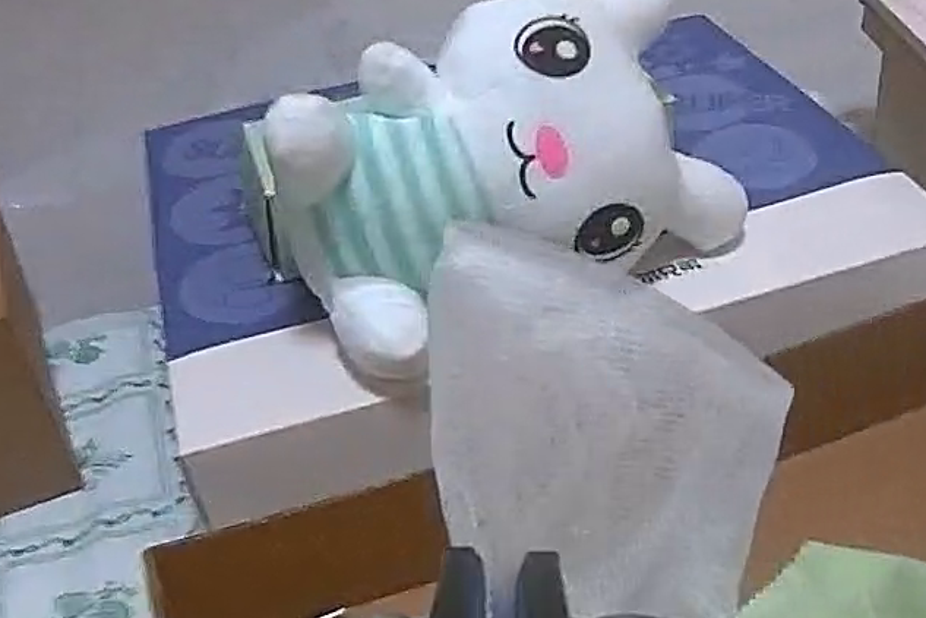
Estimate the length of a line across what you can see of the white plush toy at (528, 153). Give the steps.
Real size ≈ 15.4 cm
Opposite edges: (293, 253), (659, 98)
Apparent size = √((659 - 293)² + (253 - 98)²) = 397 px
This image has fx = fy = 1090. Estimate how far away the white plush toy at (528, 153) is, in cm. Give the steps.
Depth = focal length · real size / apparent size = 1090 · 15.4 / 397 = 42.3 cm
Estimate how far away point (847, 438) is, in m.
0.446
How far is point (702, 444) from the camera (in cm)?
17.6
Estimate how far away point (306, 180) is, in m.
0.385
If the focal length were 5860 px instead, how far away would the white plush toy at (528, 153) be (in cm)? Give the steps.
Depth = focal length · real size / apparent size = 5860 · 15.4 / 397 = 227.3 cm
